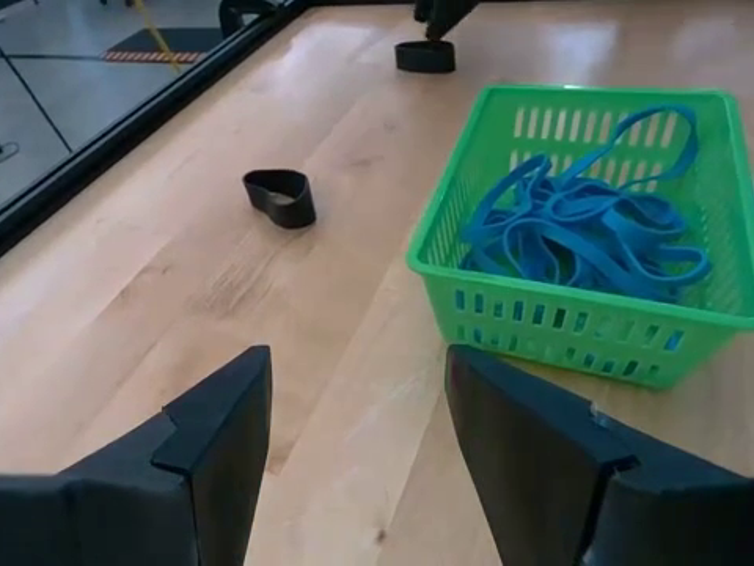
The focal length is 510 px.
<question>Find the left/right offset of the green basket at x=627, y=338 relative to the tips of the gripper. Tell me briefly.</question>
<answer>About 9.7 centimetres right, I think.</answer>
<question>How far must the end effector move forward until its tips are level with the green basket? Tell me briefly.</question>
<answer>About 6.0 centimetres, forward only.</answer>
